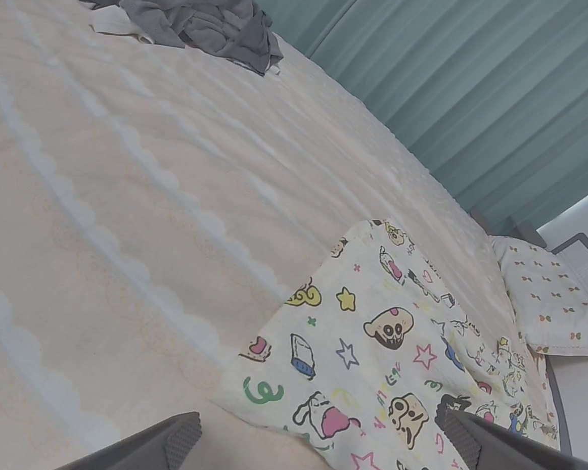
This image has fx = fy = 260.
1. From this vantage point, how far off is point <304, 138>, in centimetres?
About 43.4 cm
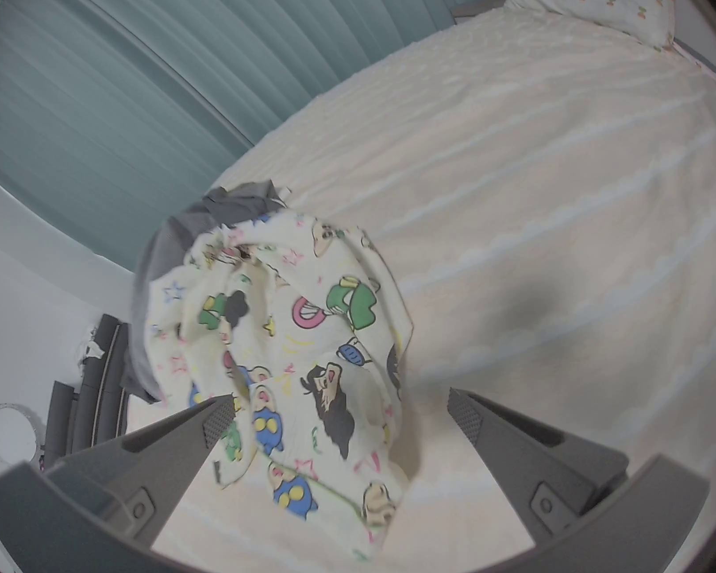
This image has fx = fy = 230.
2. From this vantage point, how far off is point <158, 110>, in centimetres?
About 71.1 cm
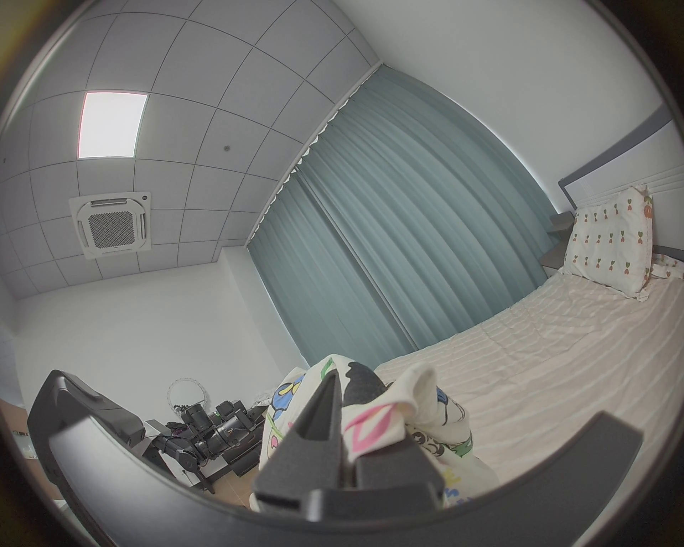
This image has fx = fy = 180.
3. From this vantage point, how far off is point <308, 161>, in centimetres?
About 203.5 cm
